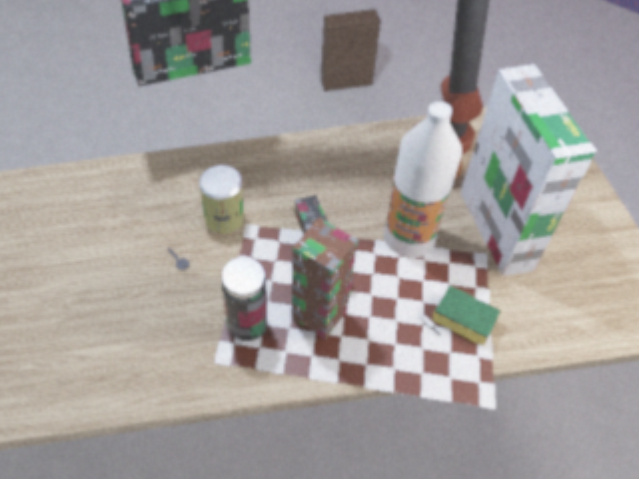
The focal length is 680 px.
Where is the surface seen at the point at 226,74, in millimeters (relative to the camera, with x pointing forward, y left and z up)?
(2770, 387, 687)

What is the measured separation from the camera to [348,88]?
2743 millimetres

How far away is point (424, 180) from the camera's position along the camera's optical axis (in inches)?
41.44

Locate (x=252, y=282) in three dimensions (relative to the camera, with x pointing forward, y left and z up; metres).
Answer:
(0.999, 0.100, -0.062)

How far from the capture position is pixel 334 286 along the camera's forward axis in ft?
3.293

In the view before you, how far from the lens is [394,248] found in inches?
47.85

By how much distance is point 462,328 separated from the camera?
112.1cm

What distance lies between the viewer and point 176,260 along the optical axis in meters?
1.189

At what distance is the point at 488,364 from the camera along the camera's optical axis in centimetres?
111.3

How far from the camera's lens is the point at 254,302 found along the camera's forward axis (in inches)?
39.81

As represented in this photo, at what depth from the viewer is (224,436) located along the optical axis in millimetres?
1905

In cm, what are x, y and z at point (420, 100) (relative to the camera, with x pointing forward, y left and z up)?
(271.6, -38.7, 54.7)
